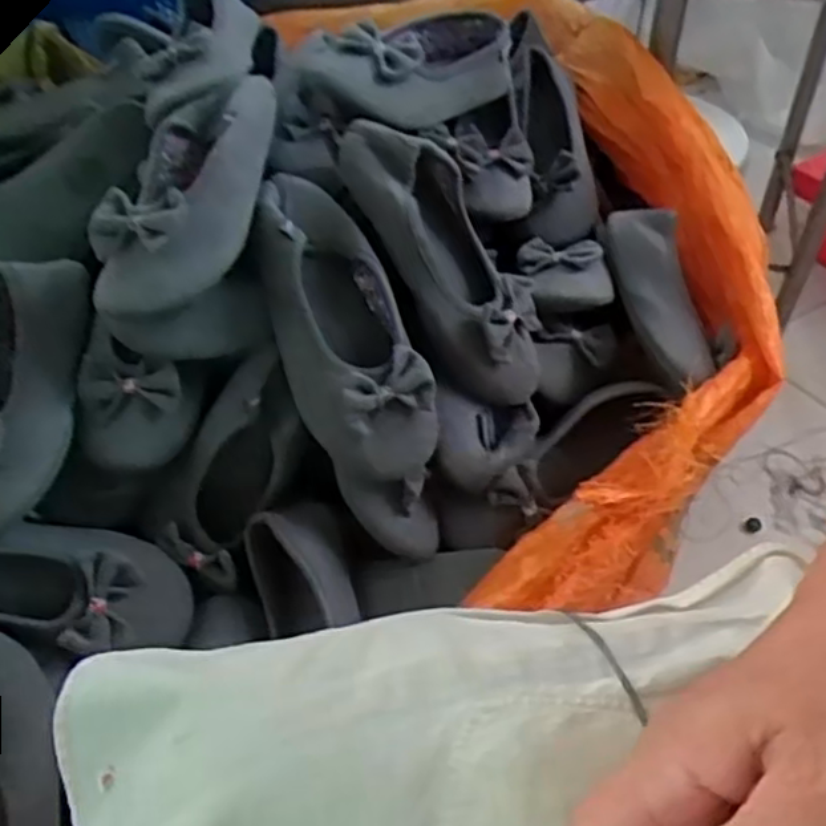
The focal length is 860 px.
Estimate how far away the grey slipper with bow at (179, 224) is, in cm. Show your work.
Edges: (267, 79), (101, 312)
Physical size ~ 22.0 cm
Apparent size = sqrt((267 - 101)**2 + (312 - 79)**2) = 286 px
Depth = focal length * physical size / apparent size = 860 * 22.0 / 286 = 66.2 cm
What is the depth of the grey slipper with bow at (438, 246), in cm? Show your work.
Edges: (372, 121), (519, 406)
Physical size ~ 25.5 cm
Apparent size = sqrt((519 - 372)**2 + (406 - 121)**2) = 321 px
Depth = focal length * physical size / apparent size = 860 * 25.5 / 321 = 68.3 cm
